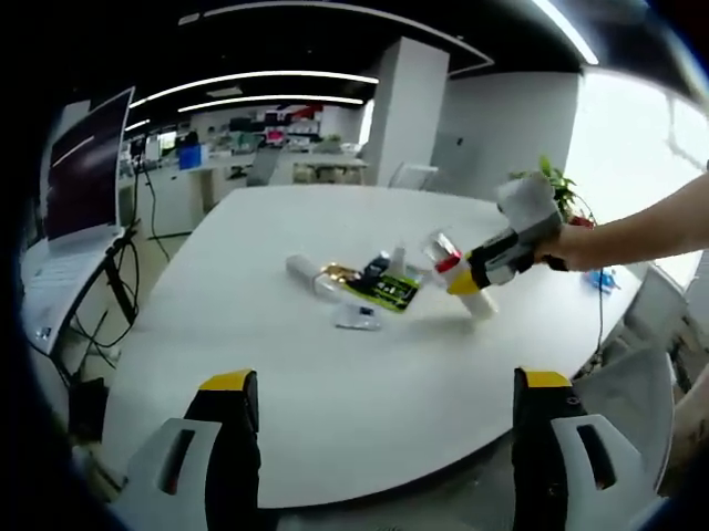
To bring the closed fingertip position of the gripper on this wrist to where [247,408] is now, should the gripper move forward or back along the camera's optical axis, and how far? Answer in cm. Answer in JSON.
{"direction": "back", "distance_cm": 5.2}

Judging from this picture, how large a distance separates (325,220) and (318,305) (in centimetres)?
37.7

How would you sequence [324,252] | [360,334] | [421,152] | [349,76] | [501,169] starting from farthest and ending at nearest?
[349,76] > [421,152] > [501,169] > [324,252] > [360,334]

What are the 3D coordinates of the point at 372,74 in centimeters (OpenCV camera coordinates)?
(-9.8, -390.2, 339.1)

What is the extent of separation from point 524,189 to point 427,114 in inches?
112.72

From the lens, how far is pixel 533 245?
235 millimetres

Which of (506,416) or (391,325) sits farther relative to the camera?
(391,325)

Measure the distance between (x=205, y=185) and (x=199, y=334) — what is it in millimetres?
2762

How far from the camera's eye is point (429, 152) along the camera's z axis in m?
2.69

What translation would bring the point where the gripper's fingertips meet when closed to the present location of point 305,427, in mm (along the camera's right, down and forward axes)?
(-69, 102, 63)

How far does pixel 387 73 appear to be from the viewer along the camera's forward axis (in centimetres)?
208.7

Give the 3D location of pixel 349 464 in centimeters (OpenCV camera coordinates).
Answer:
(-2.6, 17.5, 16.2)

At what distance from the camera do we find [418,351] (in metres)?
0.30

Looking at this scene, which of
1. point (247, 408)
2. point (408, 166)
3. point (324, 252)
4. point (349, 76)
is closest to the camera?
point (247, 408)

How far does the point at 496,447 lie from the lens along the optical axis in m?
0.18

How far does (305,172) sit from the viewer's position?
3967 millimetres

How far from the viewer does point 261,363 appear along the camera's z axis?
24.1cm

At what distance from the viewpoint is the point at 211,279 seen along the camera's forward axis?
1.161ft

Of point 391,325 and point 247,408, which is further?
point 391,325

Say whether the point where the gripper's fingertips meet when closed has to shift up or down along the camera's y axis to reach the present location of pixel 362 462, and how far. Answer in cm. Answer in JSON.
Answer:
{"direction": "down", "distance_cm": 12.5}

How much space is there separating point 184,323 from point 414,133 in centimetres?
293.3

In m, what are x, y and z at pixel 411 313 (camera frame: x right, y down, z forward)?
(0.053, 0.064, 0.362)

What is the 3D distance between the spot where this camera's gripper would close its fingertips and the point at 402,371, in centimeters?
16.2

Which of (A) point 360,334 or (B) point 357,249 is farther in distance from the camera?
(B) point 357,249

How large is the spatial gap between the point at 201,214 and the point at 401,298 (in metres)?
2.78

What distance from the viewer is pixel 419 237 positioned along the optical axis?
2.115 ft

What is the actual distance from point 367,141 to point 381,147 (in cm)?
44.5
